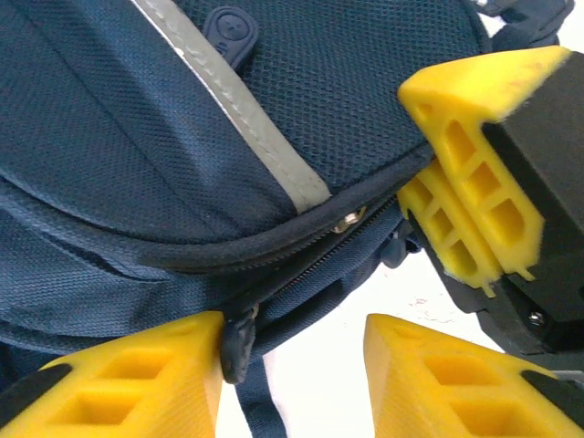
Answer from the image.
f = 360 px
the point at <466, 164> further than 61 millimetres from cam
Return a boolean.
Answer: true
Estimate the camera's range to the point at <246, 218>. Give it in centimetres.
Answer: about 8.8 centimetres
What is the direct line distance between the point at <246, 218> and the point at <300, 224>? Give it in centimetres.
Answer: about 1.3 centimetres
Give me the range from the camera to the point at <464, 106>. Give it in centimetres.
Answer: about 8.6 centimetres
